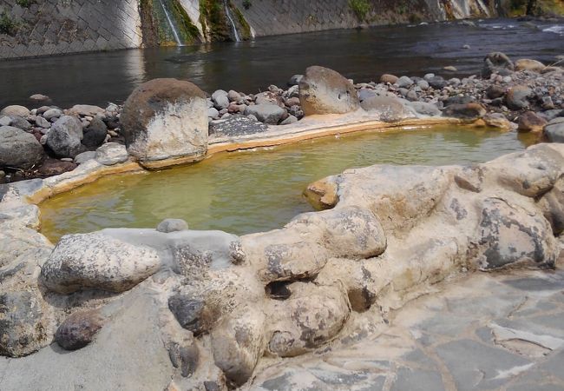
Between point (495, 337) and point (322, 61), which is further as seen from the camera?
point (322, 61)

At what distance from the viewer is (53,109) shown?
8.73 metres

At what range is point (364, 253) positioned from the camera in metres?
3.57

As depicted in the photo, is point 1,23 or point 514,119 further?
point 1,23

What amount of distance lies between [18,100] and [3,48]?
260 inches

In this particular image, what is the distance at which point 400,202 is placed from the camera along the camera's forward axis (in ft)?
13.1

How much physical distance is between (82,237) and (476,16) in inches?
1310

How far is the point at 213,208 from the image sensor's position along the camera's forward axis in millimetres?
4867

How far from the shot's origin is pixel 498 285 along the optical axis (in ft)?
12.6

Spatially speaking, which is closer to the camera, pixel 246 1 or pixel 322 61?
pixel 322 61

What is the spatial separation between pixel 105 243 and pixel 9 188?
2524mm

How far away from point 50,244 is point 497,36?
2025 centimetres

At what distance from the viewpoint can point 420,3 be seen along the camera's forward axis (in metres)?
29.6

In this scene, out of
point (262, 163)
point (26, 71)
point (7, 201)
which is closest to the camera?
point (7, 201)

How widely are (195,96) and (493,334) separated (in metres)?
4.19

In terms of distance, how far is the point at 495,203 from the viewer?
415 cm

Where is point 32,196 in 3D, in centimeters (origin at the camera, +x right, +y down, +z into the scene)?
(-212, 1, 520)

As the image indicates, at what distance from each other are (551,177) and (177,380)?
2.98m

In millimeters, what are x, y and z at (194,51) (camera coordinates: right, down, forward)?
(-2556, -4208, 17938)

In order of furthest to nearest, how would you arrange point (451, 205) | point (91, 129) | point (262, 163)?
point (91, 129)
point (262, 163)
point (451, 205)

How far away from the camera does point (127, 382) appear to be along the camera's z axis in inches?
111

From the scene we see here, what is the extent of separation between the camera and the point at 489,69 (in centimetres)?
1244

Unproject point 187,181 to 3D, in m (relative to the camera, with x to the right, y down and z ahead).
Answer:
(-0.90, -0.14, 5.82)
